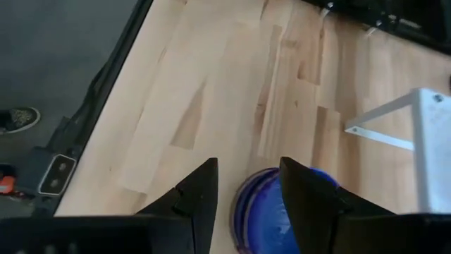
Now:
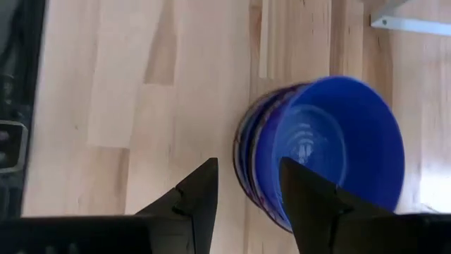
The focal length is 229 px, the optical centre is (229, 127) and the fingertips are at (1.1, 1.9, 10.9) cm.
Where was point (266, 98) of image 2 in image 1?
[261, 173]
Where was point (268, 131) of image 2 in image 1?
[259, 198]
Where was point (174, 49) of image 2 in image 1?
[198, 123]
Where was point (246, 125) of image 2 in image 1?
[243, 192]
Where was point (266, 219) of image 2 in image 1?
out of view
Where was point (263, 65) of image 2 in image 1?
[262, 147]
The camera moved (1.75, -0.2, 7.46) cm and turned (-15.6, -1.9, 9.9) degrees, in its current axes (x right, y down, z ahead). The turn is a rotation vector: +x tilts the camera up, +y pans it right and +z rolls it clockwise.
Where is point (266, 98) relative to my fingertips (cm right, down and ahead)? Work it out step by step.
Same point in image 1: (261, 173)
Lens distortion: small
Corrected for the turn = (261, 173) rotated by (15.6, 1.9, -9.9) degrees = (270, 104)
Parallax in y = 104 - 98 = 6 px, too small to triangulate
Depth by eye ≈ 18.0 cm
Right of the camera = (x - centre x) * depth / focal length = (266 - 229) * 18.0 / 229 = 2.9 cm
Down from the camera = (y - centre y) * depth / focal length = (98 - 127) * 18.0 / 229 = -2.3 cm
From the fingertips = (right, down, depth) - fingertips = (2.9, -2.3, 18.0) - (1.1, 1.9, 10.9) = (1.8, -4.2, 7.1) cm
Between the fingers? no
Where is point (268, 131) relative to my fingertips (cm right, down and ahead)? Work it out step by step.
Same point in image 1: (259, 198)
Lens distortion: small
Corrected for the turn = (259, 198) rotated by (15.6, 1.9, -9.9) degrees = (271, 127)
Parallax in y = 127 - 131 = -4 px, too small to triangulate
Depth by eye ≈ 14.9 cm
Right of the camera = (x - centre x) * depth / focal length = (268 - 229) * 14.9 / 229 = 2.5 cm
Down from the camera = (y - centre y) * depth / focal length = (131 - 127) * 14.9 / 229 = 0.3 cm
From the fingertips = (right, down, depth) - fingertips = (2.5, 0.3, 14.9) - (1.1, 1.9, 10.9) = (1.4, -1.6, 4.0) cm
Between the fingers? no
